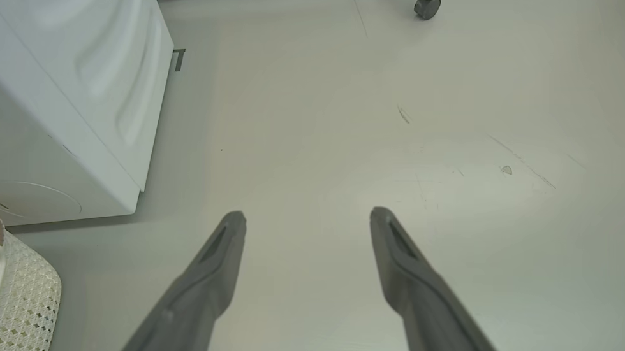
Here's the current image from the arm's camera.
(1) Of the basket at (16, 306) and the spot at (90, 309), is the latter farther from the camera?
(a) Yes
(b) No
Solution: (a) Yes
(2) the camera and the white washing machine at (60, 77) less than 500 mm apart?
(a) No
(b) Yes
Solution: (b) Yes
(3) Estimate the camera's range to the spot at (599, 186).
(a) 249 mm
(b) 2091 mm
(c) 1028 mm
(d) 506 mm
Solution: (d) 506 mm
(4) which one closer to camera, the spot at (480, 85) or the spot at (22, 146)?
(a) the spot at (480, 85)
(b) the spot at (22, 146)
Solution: (b) the spot at (22, 146)
